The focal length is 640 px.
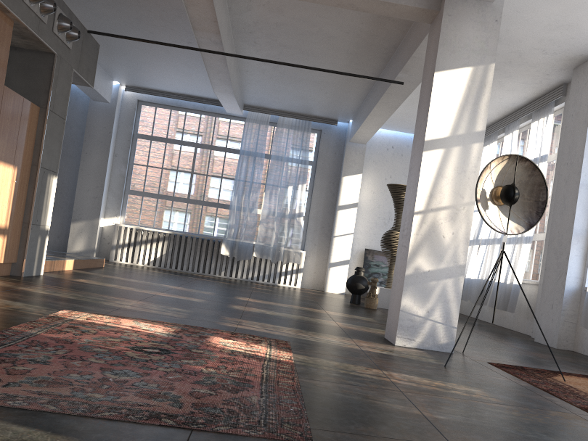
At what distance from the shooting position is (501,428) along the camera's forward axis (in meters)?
3.18

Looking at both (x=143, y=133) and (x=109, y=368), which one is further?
(x=143, y=133)

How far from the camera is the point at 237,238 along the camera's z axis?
1435cm

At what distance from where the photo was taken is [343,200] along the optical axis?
48.5ft

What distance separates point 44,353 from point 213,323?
2519 millimetres

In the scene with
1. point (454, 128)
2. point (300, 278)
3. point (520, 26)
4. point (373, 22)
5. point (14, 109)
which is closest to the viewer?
point (454, 128)

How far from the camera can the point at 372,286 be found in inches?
438

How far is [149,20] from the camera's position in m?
10.1

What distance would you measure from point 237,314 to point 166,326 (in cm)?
196

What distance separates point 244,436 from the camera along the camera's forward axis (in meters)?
2.46

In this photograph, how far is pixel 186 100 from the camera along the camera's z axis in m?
14.9

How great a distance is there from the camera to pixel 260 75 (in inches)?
480

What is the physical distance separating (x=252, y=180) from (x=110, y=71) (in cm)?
378

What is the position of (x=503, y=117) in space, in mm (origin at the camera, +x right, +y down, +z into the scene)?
(4077, -2000, 12456)

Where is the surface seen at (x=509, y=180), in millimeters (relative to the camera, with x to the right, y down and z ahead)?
(2000, -374, 5893)

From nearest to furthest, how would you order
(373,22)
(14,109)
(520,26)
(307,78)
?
(14,109) < (520,26) < (373,22) < (307,78)

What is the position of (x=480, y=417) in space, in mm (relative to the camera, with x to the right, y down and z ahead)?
(1009, 1063, 3378)

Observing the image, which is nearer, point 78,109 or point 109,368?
point 109,368

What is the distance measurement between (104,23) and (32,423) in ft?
31.0

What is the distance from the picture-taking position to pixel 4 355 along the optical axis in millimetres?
3307

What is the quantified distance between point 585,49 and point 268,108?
783 cm

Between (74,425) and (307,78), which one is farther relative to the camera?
(307,78)

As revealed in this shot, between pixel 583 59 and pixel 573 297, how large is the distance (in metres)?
3.28
